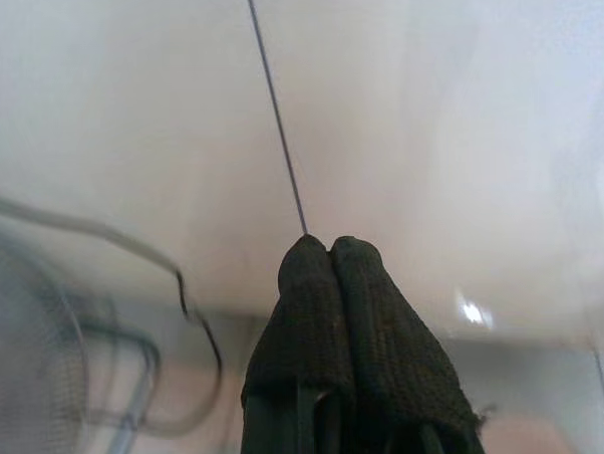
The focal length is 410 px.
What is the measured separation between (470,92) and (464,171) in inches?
2.70

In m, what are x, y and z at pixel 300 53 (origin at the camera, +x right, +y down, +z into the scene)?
(-0.001, -0.101, 0.236)

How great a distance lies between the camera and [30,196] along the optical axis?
40.0 centimetres

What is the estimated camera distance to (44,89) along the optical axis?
0.947 feet

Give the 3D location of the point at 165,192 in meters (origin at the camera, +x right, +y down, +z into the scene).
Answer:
(-0.125, -0.031, 0.369)

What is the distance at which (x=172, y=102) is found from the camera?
281 mm

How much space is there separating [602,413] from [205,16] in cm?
70.3

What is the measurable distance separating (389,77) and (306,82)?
51mm

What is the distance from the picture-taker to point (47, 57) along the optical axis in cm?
26.5

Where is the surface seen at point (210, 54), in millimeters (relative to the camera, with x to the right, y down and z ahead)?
(-56, -105, 246)

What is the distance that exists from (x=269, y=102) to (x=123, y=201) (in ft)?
0.66

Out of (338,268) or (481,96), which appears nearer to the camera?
(338,268)

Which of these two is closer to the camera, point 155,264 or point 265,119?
point 265,119

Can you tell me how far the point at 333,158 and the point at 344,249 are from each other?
22.1 centimetres

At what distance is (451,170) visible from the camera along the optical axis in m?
0.29

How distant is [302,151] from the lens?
0.985 ft

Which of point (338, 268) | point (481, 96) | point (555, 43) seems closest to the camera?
point (338, 268)

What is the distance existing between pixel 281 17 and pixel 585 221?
27.9cm

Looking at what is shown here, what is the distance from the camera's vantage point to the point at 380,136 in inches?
10.90

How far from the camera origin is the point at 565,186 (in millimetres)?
292

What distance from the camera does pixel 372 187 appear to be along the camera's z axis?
32.1cm

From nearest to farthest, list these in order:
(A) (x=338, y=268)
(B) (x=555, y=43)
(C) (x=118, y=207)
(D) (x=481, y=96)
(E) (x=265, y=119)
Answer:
(A) (x=338, y=268)
(B) (x=555, y=43)
(D) (x=481, y=96)
(E) (x=265, y=119)
(C) (x=118, y=207)

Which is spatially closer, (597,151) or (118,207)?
(597,151)
